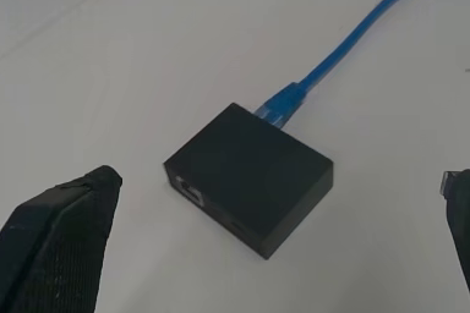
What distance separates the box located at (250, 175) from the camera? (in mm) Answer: 193 millimetres from the camera.
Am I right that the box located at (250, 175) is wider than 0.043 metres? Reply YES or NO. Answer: YES
